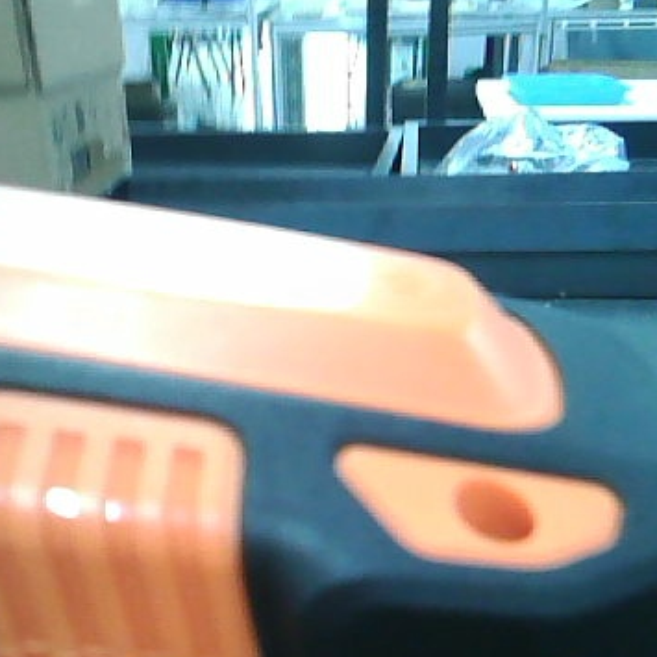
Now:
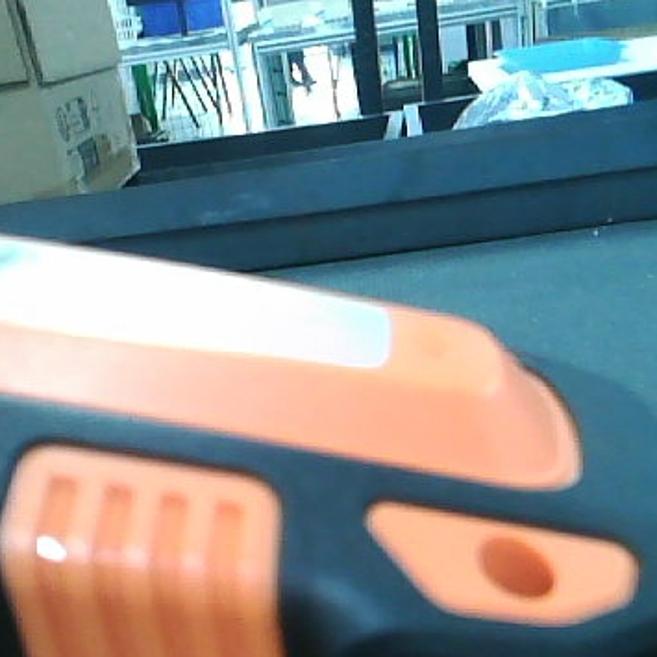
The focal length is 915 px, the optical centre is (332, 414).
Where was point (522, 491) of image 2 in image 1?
moved
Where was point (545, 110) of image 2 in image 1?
[537, 151]
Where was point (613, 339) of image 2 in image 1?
hidden
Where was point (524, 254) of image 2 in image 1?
hidden
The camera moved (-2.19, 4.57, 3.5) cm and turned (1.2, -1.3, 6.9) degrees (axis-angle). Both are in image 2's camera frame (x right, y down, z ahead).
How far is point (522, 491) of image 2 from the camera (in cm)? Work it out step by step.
Match in image 1: it moved, so can't triangulate
Estimated depth ≈ 7.3 cm
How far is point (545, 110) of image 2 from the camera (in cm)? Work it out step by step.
Match in image 1: (537, 151)
Lens distortion: small
With the camera's turn undone = (537, 151) rotated by (-1.2, 1.3, -6.9) degrees = (526, 146)
Disparity in y = 146 − 110 = 36 px
Pixels from centre = 146 − 414 = -268 px
Depth = (focal length × move down − pixels from centre × move ahead) ÷ disparity = (915 × 4.57 − (-268) × 3.5) ÷ 36 = (4181.55 − (-938)) ÷ 36 = 5119.55 ÷ 36 = 142.2 cm
